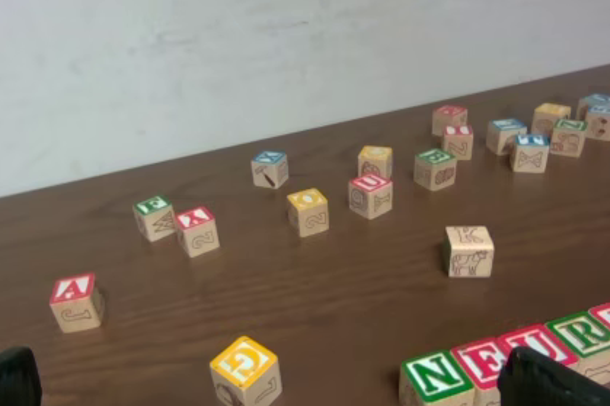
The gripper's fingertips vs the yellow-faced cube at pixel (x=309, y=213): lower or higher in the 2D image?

The gripper's fingertips are lower in the 2D image.

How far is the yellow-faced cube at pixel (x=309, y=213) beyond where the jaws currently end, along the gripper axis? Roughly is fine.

Around 306 mm to go.

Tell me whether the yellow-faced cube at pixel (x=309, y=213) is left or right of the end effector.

That's right.

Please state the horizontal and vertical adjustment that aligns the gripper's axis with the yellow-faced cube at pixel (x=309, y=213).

It's 38 mm to the right and 118 mm down in the gripper's frame.

